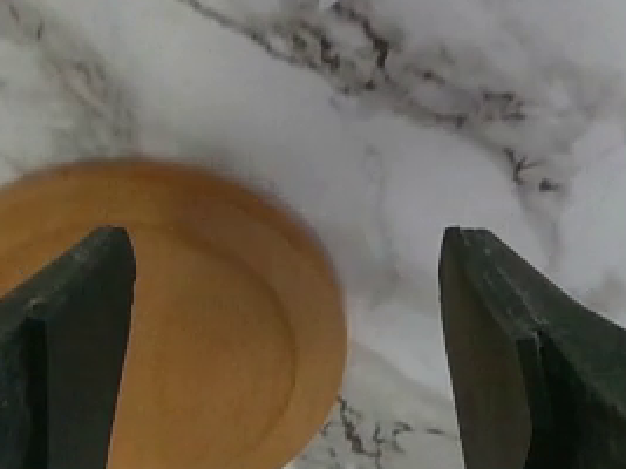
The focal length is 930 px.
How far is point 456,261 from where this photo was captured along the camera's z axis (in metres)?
0.135

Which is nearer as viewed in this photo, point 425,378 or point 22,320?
point 22,320

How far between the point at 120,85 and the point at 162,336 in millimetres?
53

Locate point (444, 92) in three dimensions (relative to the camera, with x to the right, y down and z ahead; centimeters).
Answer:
(2.4, -2.6, 17.0)

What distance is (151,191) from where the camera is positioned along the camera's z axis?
173 mm

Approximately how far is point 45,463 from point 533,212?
11.5 cm

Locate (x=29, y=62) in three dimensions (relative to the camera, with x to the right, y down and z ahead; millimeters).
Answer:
(-49, -30, 159)

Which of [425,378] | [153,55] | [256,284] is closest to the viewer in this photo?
[153,55]

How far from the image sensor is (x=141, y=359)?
19.0 centimetres

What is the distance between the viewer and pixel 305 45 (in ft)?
0.531

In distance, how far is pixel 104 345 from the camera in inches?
5.15

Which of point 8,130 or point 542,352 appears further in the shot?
point 8,130

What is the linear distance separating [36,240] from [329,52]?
65 millimetres

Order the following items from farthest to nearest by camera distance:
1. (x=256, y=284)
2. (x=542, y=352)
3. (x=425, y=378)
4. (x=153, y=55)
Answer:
(x=425, y=378)
(x=256, y=284)
(x=153, y=55)
(x=542, y=352)

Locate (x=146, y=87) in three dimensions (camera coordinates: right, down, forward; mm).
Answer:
(-30, -26, 164)

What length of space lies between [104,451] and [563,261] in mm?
106

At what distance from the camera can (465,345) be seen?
0.129 m

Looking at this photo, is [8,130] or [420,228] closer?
[8,130]

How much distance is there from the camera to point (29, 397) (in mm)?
99

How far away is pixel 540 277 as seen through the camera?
0.117 metres

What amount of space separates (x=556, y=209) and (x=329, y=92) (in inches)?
2.15

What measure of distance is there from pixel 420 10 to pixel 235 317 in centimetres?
7.1

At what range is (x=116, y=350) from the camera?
0.460ft
